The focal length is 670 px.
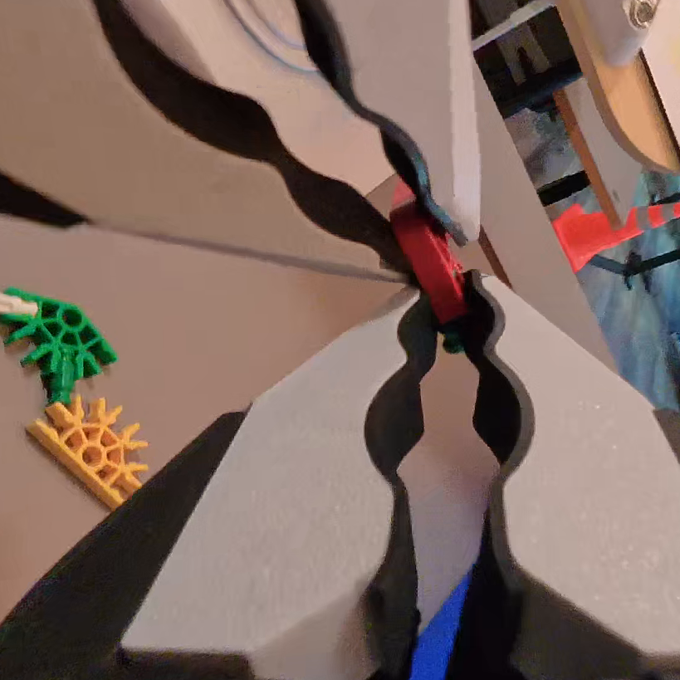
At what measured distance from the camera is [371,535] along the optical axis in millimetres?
75

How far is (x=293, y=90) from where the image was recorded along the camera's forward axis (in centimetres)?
36.1

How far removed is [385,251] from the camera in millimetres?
116

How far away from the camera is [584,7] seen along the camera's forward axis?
0.836 ft

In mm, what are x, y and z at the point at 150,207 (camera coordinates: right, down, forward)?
(-24, -18, 96)

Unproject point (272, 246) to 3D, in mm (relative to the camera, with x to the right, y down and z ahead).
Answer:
(-9, -14, 106)

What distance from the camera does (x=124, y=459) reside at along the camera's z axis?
9.18 inches

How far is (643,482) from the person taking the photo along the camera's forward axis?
0.077 m

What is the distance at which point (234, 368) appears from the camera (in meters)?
0.279

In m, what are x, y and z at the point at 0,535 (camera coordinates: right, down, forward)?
(-0.089, 0.054, 0.200)

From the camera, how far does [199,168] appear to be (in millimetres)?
94

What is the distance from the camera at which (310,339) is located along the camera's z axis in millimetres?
319
